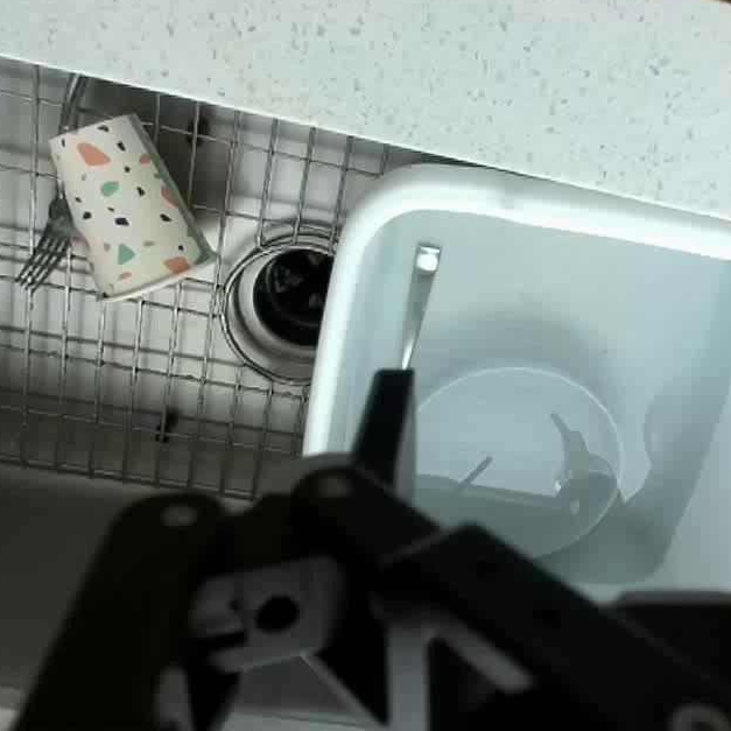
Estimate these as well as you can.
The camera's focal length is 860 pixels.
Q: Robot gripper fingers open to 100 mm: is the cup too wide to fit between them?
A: Nope.
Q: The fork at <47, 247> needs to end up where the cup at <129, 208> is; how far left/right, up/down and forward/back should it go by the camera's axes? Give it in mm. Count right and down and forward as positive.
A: +99, -19, -88
